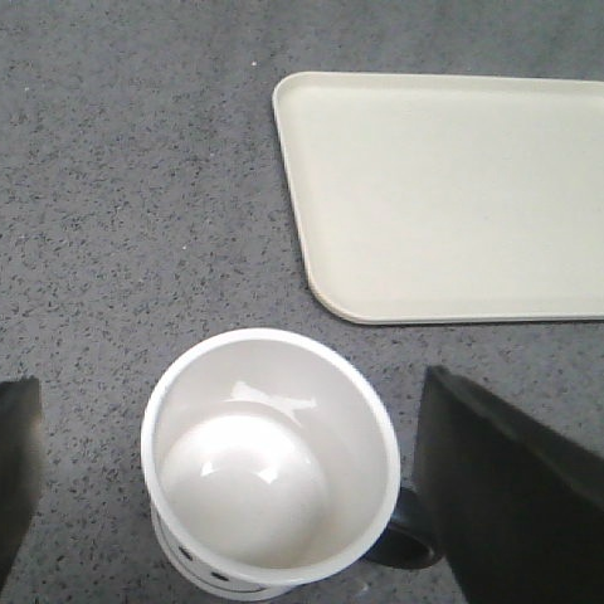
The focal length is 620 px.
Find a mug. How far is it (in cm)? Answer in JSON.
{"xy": [271, 459], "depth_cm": 30.8}
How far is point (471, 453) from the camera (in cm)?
9.2
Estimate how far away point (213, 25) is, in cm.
50.9
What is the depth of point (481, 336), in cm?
36.5
